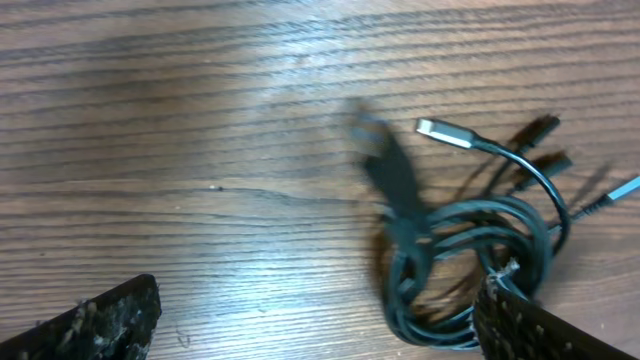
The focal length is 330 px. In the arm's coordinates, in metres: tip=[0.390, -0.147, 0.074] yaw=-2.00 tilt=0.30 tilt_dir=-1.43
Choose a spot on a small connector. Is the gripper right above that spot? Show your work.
Small connector: at (443, 131)
Going straight down, the gripper lands at: (280, 200)
Offset right in the image ≈ 0.091 m
Offset up in the image ≈ 0.034 m
Image right, in the arm's axes = (cos(yaw), sin(yaw)) = (cos(-2.00), sin(-2.00)) = (-0.416, -0.909)
Image up, in the arm's axes = (-sin(yaw), cos(yaw)) = (0.909, -0.416)
Move = offset right * image right + offset up * image up = 0.091 * (-0.416, -0.909) + 0.034 * (0.909, -0.416) = (-0.007, -0.097) m
Target = tip + move = (0.390, -0.147) + (-0.007, -0.097) = (0.383, -0.244) m
Distance to move = sqrt((-0.007)^2 + (-0.097)^2) = 0.097 m
Lined up (within 0.02 m)? 0.097 >= 0.02, so no
